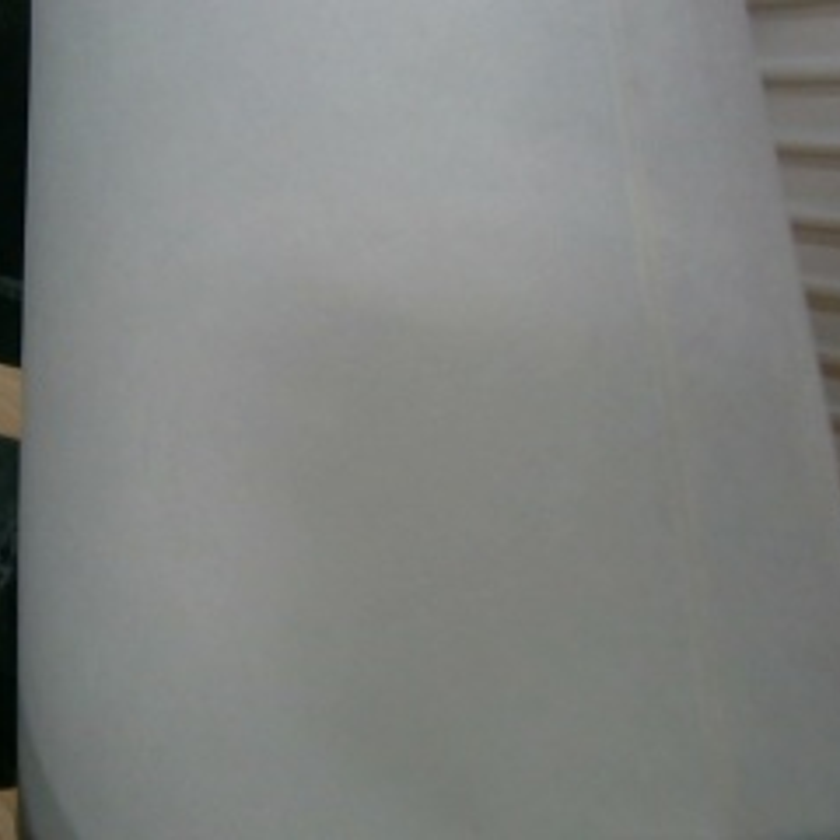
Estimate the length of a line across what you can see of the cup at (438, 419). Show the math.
Actual size ≈ 7.4 cm
Endpoints: (26, 419), (827, 419)
Size in pixels = 827 - 26 = 801 px
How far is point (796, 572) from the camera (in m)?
0.06
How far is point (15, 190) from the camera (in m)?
1.17
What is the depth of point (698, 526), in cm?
5.9
